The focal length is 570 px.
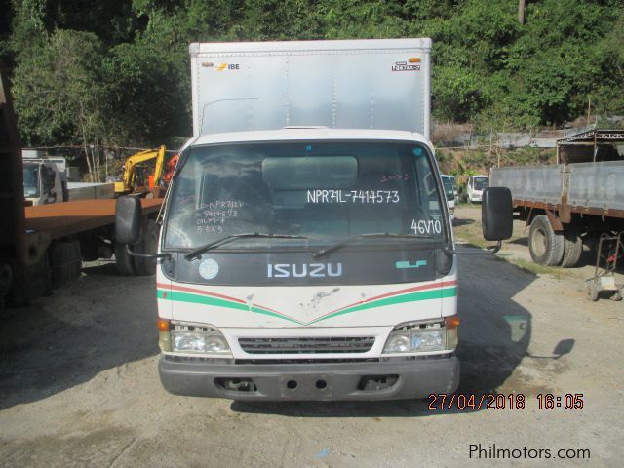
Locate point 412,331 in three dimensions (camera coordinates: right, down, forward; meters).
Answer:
(0.66, 0.64, 3.74)

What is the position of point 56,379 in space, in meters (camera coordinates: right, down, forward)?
(-2.36, 1.34, 5.25)

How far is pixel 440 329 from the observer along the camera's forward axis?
12.3ft

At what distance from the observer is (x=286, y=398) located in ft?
12.0

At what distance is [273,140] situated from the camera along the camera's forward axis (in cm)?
411

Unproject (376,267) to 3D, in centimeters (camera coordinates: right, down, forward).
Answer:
(42, 22, 370)

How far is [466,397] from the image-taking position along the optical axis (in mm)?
4703

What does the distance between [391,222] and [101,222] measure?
6.17 m

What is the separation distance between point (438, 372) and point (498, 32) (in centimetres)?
3484

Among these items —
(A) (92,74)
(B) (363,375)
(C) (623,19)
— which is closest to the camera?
(B) (363,375)

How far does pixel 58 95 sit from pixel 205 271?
24.9 metres

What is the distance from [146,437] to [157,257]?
1.33 metres

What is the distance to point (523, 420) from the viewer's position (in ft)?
14.3

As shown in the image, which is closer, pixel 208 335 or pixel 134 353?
pixel 208 335

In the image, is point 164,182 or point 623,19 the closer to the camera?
point 164,182

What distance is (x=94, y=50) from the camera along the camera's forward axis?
25375mm

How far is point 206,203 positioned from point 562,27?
3565 centimetres

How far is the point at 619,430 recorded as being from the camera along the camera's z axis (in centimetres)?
418

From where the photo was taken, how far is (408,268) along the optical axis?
372cm

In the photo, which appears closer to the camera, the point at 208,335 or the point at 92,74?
the point at 208,335

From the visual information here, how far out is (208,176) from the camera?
409 cm

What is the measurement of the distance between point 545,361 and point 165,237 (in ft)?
13.1

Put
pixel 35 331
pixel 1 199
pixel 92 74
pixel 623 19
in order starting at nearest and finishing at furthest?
pixel 1 199 < pixel 35 331 < pixel 92 74 < pixel 623 19
